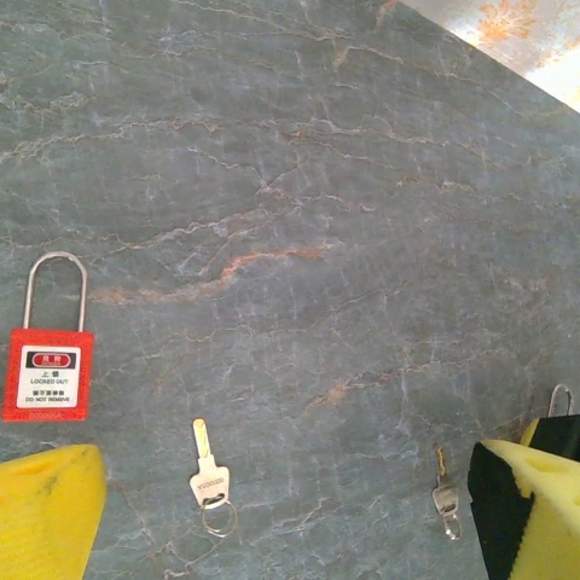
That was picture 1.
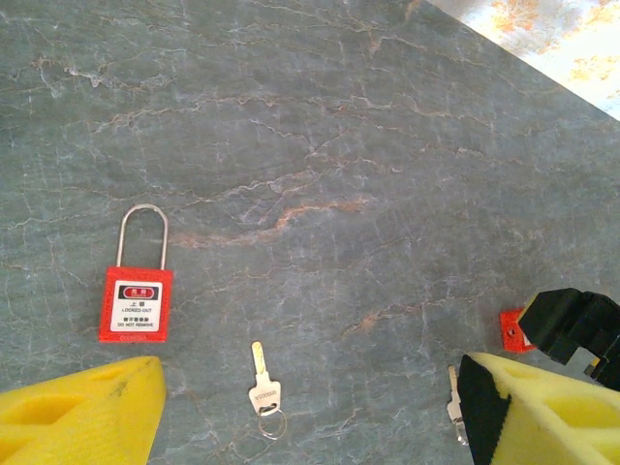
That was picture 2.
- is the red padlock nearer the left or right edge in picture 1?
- Left
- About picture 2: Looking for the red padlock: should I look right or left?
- Left
